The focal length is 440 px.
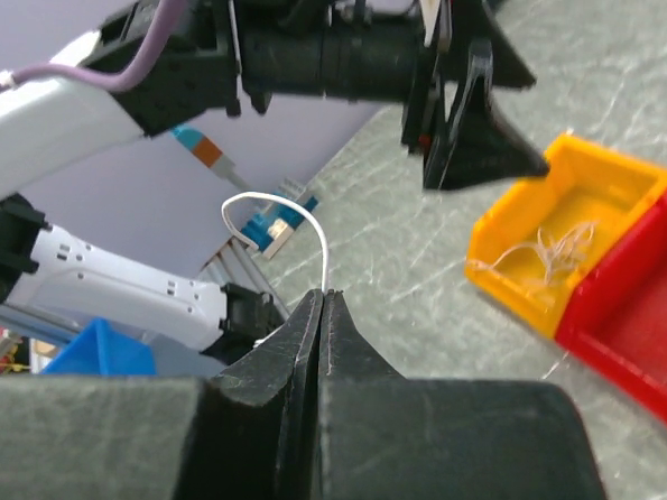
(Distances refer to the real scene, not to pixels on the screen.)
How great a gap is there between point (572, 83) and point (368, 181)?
31.8 cm

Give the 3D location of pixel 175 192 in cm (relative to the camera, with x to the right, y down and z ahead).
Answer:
(-26.0, -9.5, 72.8)

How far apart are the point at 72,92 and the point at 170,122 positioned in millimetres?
56

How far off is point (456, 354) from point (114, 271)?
0.366m

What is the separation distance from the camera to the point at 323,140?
2.637ft

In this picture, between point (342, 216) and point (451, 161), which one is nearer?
point (451, 161)

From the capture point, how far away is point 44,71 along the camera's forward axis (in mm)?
262

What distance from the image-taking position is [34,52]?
0.539 m

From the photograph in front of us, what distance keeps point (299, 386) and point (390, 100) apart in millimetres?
244

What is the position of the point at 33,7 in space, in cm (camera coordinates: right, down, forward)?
(-35.3, -28.5, 51.6)

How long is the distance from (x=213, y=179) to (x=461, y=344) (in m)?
0.489

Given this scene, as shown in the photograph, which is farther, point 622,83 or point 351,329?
point 622,83

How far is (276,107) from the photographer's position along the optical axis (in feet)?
2.396

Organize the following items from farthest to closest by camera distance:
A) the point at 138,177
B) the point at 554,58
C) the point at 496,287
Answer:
1. the point at 138,177
2. the point at 554,58
3. the point at 496,287

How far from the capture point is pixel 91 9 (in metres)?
0.544

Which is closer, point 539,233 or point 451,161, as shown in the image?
point 451,161

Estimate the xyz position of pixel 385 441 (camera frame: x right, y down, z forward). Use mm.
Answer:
(4, 13, 31)

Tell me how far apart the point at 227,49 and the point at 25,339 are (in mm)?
1176

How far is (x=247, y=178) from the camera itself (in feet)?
2.523

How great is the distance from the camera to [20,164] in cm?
29.3

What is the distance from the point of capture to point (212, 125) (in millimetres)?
694

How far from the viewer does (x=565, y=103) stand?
57.7 cm

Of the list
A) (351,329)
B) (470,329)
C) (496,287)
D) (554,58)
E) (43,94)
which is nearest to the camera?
(351,329)
